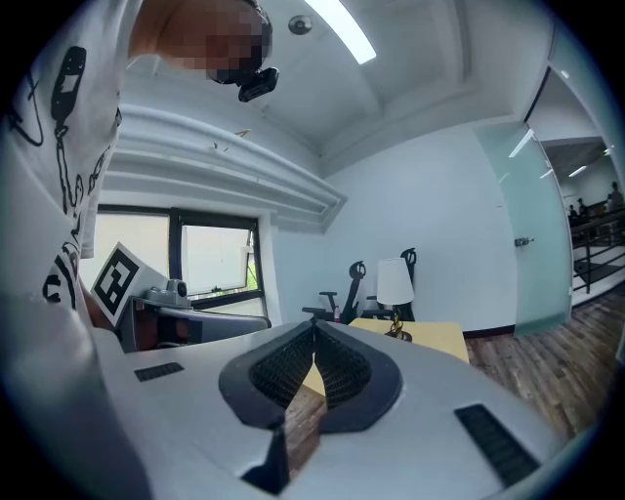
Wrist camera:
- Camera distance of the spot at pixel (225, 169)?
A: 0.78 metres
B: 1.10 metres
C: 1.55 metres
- B: 1.10 metres
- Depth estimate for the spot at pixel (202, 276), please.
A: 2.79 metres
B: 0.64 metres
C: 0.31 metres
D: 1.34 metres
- D: 1.34 metres
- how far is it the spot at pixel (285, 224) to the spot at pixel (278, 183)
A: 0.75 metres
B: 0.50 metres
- B: 0.50 metres
